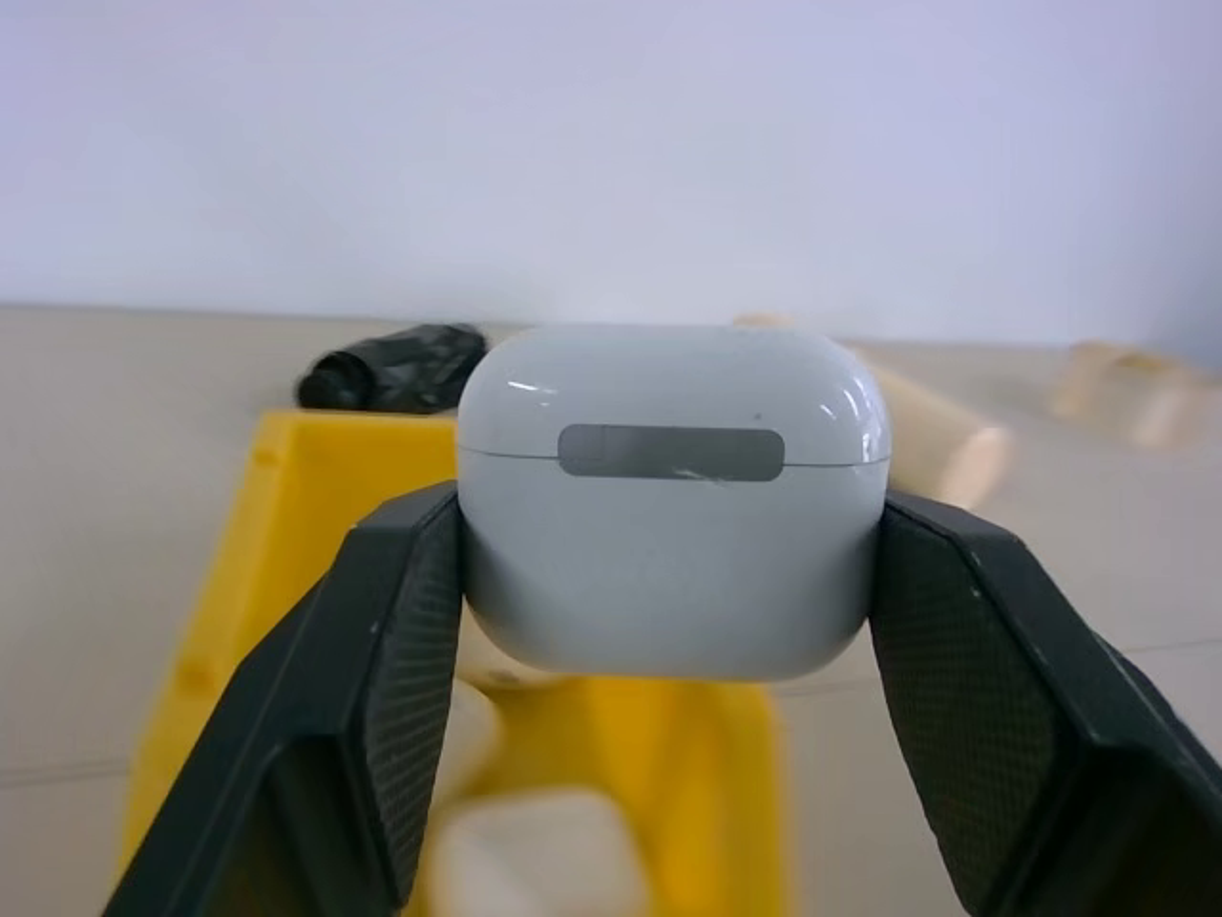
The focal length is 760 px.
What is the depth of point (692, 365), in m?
0.085
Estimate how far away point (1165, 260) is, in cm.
81.1
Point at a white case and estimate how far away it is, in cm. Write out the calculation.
Location: (673, 488)
Edges: (461, 499), (883, 505)
Size in the image = sqrt((883 - 461)^2 + (505 - 499)^2) = 422 px
True size: about 5.0 cm
Depth = focal length * true size / size in the image = 760 * 5.0 / 422 = 9.0 cm
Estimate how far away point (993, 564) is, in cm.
7.1
